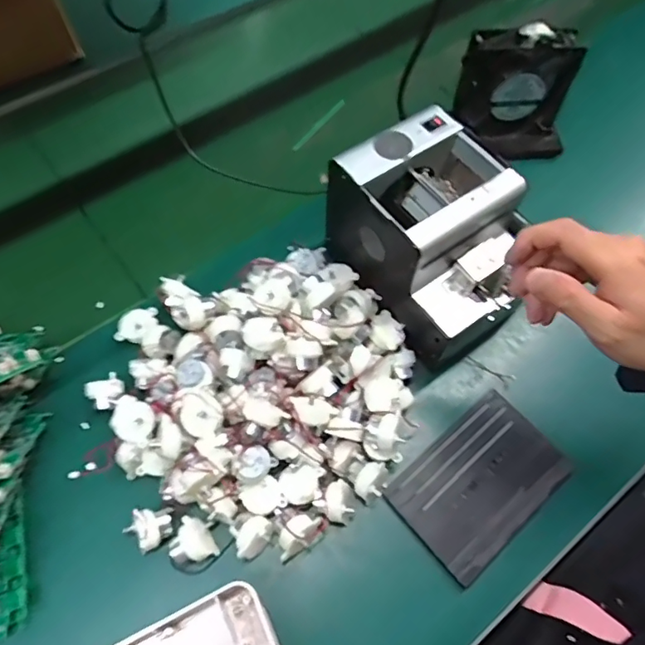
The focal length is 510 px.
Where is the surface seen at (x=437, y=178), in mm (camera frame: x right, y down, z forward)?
(115, -145, 510)

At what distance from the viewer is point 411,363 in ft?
1.599

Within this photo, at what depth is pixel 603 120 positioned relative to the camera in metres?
0.644

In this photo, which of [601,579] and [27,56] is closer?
[601,579]

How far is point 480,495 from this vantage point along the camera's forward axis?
45.0 cm

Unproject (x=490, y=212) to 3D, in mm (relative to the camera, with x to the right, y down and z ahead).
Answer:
(155, -102, 467)

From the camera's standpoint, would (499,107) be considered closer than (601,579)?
No

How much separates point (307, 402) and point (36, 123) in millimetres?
561

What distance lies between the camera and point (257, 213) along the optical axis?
649 mm

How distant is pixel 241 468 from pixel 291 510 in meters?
0.058

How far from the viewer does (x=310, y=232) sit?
0.636 metres

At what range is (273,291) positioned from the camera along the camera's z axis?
1.456ft

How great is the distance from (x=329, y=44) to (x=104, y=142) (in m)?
0.666

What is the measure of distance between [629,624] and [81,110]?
858 mm

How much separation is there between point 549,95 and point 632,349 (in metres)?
0.389

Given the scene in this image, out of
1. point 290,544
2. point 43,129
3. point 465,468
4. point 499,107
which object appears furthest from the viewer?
point 43,129

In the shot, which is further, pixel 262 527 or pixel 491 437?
pixel 491 437

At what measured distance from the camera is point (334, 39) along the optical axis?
3.586ft

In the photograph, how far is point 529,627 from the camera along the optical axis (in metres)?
0.493

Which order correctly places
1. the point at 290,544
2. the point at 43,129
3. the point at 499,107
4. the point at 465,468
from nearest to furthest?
the point at 290,544 → the point at 465,468 → the point at 499,107 → the point at 43,129

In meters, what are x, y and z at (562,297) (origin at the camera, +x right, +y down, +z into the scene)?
(0.152, -0.016, 0.321)

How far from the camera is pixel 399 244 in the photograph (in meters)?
0.419

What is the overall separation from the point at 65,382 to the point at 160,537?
183 mm
